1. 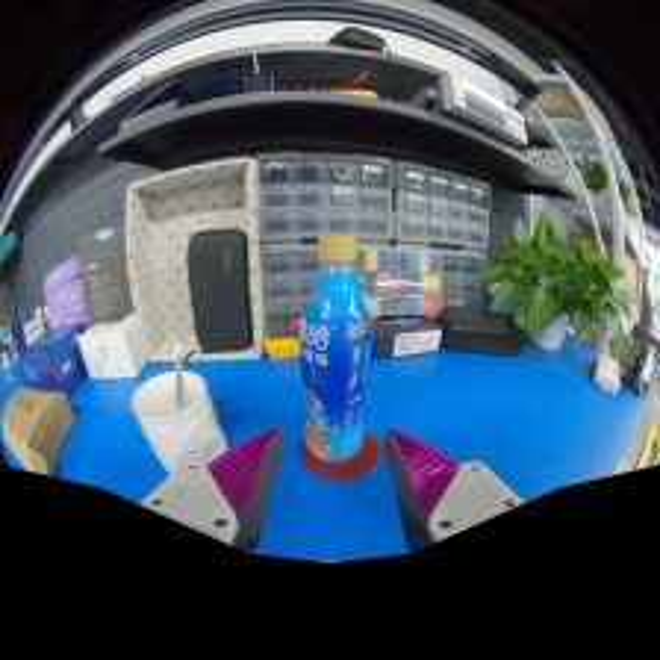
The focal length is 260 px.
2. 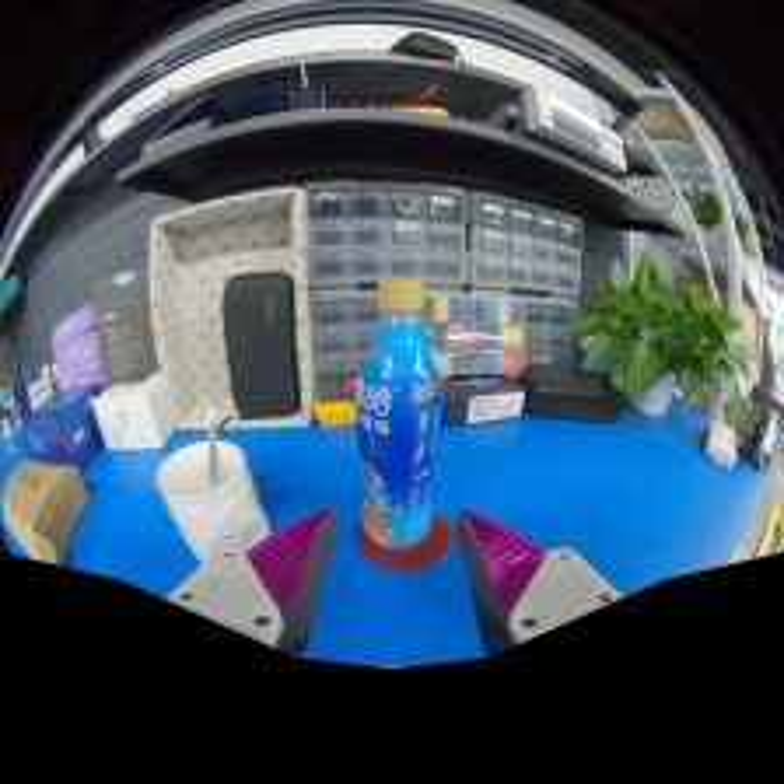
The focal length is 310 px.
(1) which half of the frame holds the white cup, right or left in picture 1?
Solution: left
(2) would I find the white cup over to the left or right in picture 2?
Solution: left
